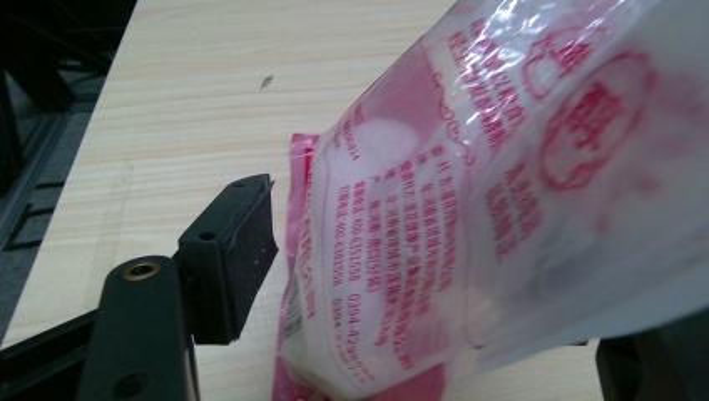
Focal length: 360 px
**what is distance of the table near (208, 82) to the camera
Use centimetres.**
25 centimetres

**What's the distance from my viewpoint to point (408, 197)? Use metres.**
0.08 metres

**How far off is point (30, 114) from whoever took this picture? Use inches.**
44 inches

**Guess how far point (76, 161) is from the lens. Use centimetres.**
21 centimetres

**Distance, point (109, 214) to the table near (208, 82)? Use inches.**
5 inches

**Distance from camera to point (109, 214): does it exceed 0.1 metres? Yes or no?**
yes

